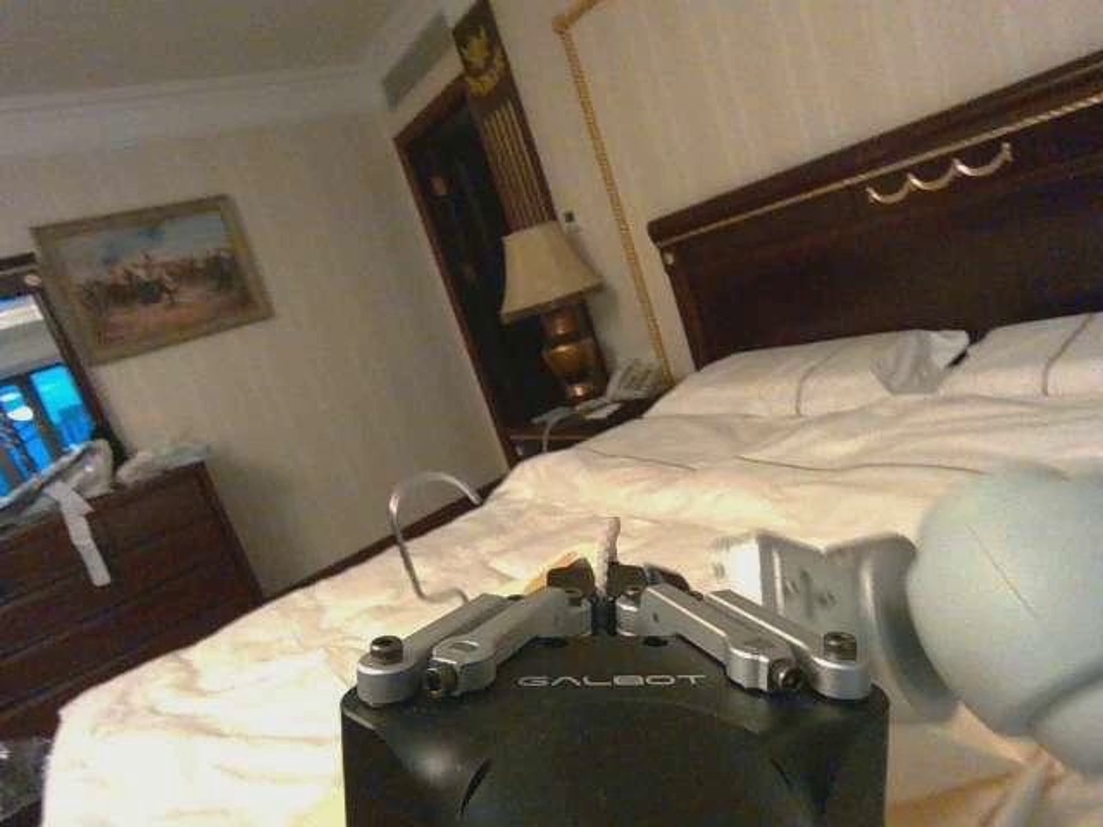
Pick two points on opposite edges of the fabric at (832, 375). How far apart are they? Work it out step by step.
Real span ≈ 80.6 cm
Edges: (662, 398), (952, 360)
Span in pixels = √((952 - 662)² + (398 - 360)²) = 292 px
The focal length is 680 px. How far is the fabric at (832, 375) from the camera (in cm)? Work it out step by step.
Depth = focal length · real span / span in pixels = 680 · 80.6 / 292 = 187.7 cm
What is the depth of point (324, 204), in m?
3.594
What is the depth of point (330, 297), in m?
3.605
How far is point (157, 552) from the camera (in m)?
2.685
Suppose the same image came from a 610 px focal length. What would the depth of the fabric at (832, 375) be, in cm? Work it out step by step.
Depth = focal length · real span / span in pixels = 610 · 80.6 / 292 = 168.4 cm
